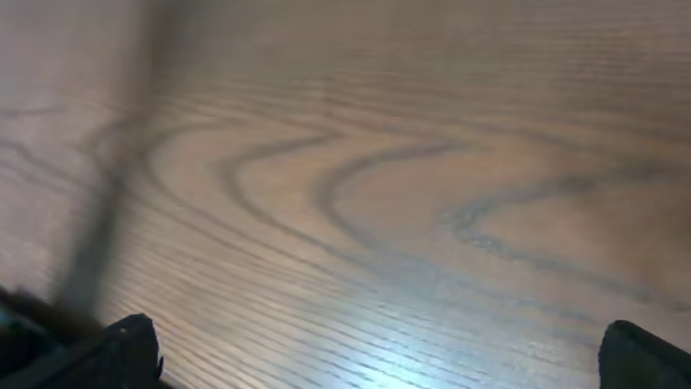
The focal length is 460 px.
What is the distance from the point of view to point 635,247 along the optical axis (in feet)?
0.68

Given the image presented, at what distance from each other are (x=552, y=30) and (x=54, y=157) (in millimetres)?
496

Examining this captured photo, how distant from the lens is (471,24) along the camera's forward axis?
0.28m

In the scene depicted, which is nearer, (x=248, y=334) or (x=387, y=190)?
(x=387, y=190)

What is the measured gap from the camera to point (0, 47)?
2.148 ft

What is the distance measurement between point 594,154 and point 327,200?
16.2 cm

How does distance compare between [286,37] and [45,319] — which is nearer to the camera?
[286,37]

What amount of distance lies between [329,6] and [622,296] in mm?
280

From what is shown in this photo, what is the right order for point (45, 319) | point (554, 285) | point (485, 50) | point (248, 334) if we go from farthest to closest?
point (45, 319), point (248, 334), point (485, 50), point (554, 285)

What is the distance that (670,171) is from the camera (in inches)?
8.18

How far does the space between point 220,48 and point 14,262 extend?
1.025ft

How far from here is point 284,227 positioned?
31.9 cm

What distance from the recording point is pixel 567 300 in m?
0.22

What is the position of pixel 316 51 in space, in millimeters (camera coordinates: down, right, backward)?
(-108, -21, -346)

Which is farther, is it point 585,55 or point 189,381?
point 189,381

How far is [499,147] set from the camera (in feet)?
0.83

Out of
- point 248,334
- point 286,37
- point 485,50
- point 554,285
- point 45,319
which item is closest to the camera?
point 554,285

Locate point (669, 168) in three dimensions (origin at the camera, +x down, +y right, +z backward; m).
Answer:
(-0.013, 0.155, -0.208)

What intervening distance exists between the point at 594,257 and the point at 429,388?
108 millimetres

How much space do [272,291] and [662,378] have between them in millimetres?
260

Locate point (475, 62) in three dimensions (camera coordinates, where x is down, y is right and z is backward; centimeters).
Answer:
(-8.1, 8.0, -27.5)

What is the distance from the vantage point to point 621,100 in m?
0.23

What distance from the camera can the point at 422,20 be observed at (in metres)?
0.30
